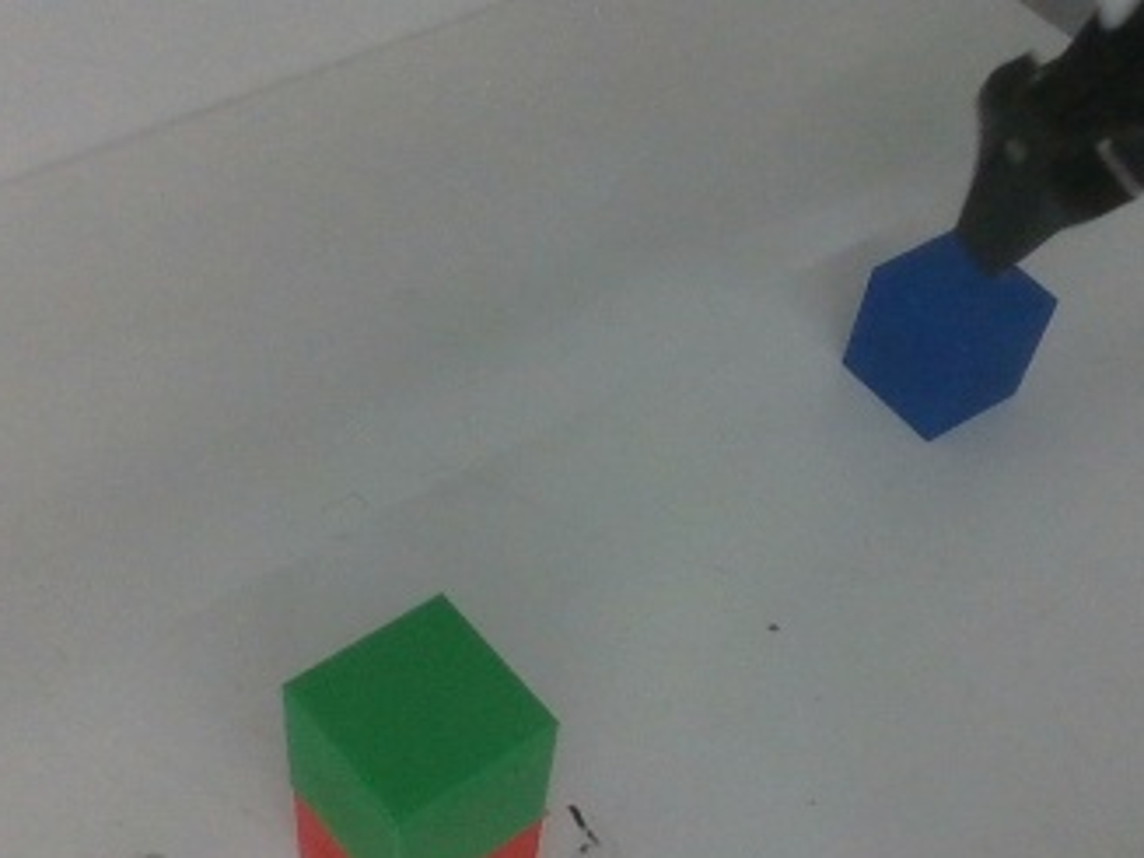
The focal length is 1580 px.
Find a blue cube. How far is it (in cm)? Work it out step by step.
Pixel: (953, 323)
Edges: (866, 300), (1019, 377)
Span in the image = √((1019 - 866)² + (377 - 300)²) = 171 px
True span ≈ 6.6 cm
Distance = focal length · true span / span in the image = 1580 · 6.6 / 171 = 61.0 cm
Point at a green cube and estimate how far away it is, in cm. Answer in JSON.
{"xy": [425, 733], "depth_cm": 40.3}
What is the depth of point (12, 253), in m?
0.644
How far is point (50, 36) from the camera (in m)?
0.631
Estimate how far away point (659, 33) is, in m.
0.775
